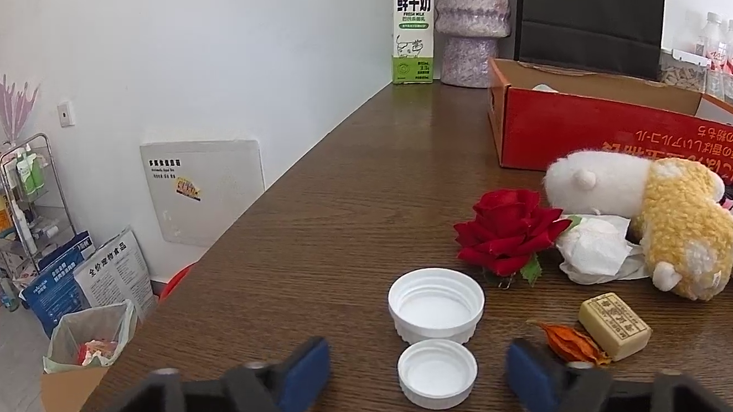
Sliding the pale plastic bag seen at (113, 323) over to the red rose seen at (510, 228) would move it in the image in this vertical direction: up.
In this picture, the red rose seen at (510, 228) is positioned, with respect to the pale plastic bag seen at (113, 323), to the right.
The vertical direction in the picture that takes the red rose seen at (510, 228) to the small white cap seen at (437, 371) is down.
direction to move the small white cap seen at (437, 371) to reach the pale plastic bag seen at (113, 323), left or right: left
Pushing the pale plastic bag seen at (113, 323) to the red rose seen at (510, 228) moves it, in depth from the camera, closer
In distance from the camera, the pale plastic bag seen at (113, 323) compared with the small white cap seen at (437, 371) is farther.
